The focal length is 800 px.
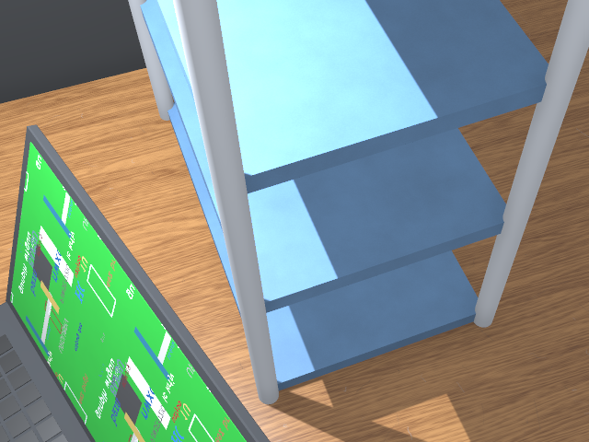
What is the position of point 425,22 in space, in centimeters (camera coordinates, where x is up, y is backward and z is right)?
(12.3, -49.7, 8.2)

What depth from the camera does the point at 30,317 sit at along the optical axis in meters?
0.69

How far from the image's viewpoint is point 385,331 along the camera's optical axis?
2.282 feet

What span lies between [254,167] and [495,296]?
308mm

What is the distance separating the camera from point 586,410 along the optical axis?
663mm

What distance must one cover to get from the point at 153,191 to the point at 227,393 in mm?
371

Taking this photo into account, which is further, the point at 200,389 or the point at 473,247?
the point at 473,247

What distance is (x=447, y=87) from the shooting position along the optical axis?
1.528ft

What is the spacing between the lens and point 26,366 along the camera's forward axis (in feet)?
2.28

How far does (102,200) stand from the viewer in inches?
31.80

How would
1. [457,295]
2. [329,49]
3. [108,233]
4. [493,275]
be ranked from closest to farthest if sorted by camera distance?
[329,49] < [108,233] < [493,275] < [457,295]

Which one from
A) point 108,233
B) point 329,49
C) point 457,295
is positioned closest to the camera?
point 329,49

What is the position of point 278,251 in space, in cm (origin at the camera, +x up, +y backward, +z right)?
(-2.2, -57.7, -1.2)

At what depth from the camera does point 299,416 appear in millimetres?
671

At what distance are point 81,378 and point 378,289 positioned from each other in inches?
10.51

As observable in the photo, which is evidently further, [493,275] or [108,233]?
[493,275]

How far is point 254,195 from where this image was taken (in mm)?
606

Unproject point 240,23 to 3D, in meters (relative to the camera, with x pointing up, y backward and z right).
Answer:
(0.125, -0.504, -0.034)

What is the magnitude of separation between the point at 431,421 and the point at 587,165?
1.052ft

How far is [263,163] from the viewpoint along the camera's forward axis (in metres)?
0.44

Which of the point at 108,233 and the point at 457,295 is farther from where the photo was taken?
the point at 457,295

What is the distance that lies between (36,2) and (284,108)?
0.45m

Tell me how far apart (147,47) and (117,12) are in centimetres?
9.1
